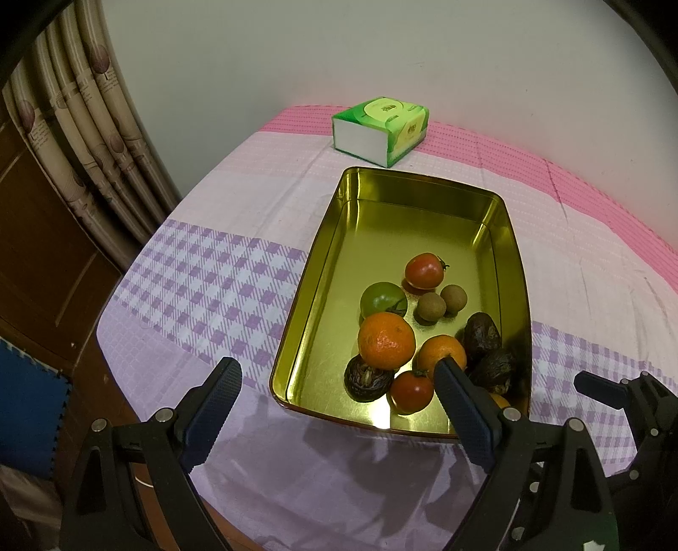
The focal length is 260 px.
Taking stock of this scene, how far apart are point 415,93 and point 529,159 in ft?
0.844

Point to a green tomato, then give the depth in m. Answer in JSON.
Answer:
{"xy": [384, 299], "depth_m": 0.195}

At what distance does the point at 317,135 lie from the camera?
40.0cm

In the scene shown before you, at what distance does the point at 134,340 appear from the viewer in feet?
0.717

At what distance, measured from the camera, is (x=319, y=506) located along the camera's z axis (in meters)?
0.143

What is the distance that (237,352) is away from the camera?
0.694 feet

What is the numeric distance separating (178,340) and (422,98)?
56.1cm

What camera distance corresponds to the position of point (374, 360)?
6.46 inches

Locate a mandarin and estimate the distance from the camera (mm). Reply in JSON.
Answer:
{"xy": [386, 340], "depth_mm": 163}

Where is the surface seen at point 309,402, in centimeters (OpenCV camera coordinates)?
(-2.2, 8.7, 18.7)

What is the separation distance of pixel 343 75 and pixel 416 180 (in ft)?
1.196

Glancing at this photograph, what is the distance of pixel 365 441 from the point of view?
17.0 cm

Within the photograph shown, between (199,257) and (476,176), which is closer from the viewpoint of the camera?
(199,257)

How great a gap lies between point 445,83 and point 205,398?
561 millimetres

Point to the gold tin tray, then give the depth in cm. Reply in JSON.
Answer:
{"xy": [322, 271], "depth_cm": 23.6}

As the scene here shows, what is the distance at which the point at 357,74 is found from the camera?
1.297ft

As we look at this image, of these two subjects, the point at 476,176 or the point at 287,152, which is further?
the point at 287,152

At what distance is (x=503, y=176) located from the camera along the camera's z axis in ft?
1.080

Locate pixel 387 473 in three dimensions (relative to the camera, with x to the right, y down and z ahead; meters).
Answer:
(0.037, 0.136, 0.155)
